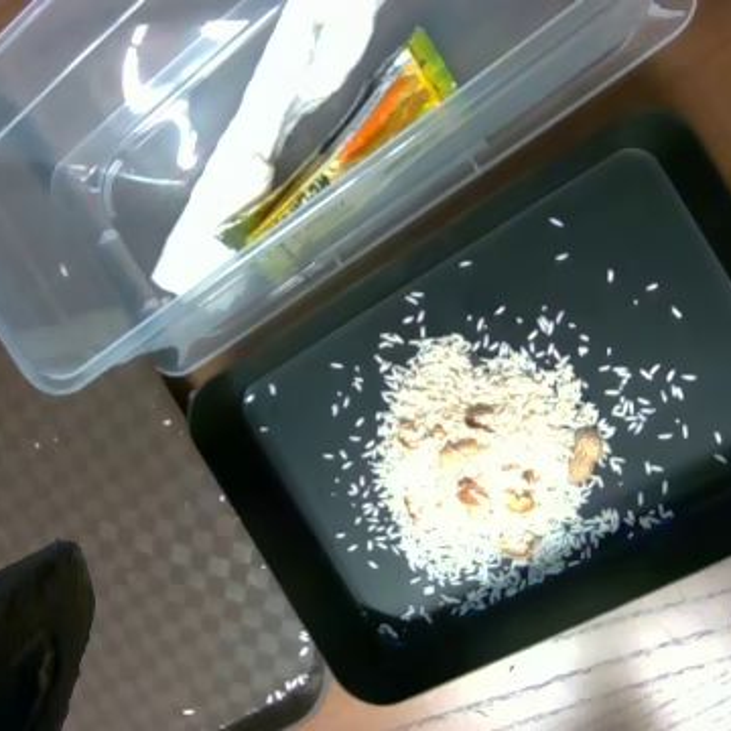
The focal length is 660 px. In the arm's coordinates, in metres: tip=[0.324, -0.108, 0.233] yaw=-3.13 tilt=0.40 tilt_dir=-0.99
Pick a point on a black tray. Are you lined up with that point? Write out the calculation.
Black tray: at (630, 210)
Going straight down, the gripper lands at: (515, 387)
Gap right in the picture ~ 0.052 m
Gap up in the picture ~ 0.085 m
Picture right, in the arm's axes = (cos(yaw), sin(yaw)) = (cos(-3.13), sin(-3.13)) = (-1.000, -0.012)
Picture up, in the arm's axes = (-sin(yaw), cos(yaw)) = (0.012, -1.000)
Move = gap right * picture right + gap up * picture up = 0.052 * (-1.000, -0.012) + 0.085 * (0.012, -1.000) = (-0.051, -0.086) m
Goal = tip + move = (0.324, -0.108) + (-0.051, -0.086) = (0.273, -0.194) m
Length of the move = sqrt((-0.051)**2 + (-0.086)**2) = 0.100 m
Lined up (within 0.02 m)? 0.100 >= 0.02, so no
